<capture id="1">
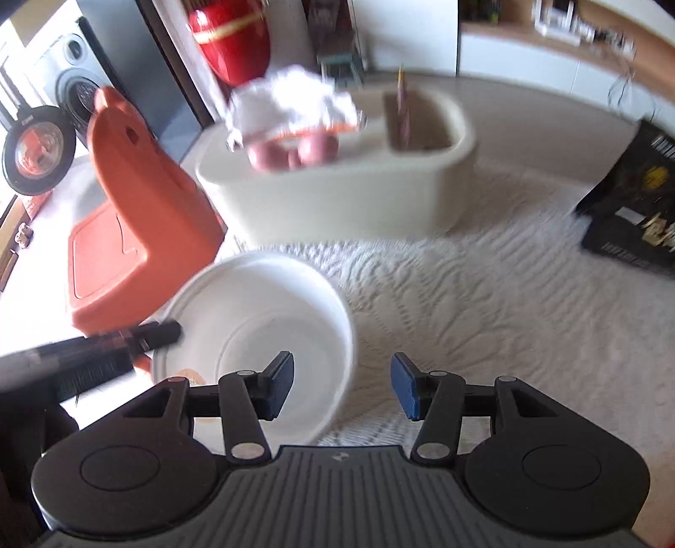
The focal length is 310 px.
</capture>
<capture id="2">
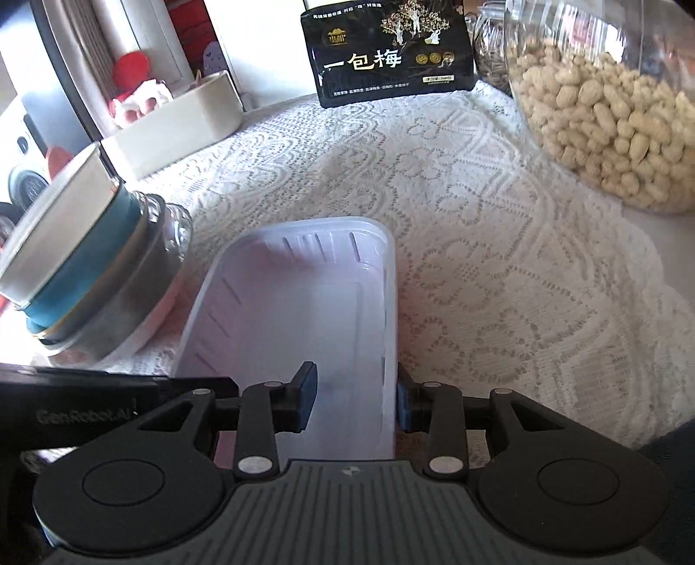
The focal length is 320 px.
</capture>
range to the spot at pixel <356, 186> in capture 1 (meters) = 0.211
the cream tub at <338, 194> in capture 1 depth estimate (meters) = 0.219
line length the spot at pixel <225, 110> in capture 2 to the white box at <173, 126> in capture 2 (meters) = 0.085
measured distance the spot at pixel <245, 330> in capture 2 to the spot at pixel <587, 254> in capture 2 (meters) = 0.234
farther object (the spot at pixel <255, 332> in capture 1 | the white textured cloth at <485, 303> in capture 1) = white textured cloth at <485, 303> in capture 1
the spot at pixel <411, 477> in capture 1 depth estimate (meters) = 0.048
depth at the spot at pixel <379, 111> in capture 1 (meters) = 0.228
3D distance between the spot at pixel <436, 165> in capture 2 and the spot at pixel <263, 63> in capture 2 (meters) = 1.492
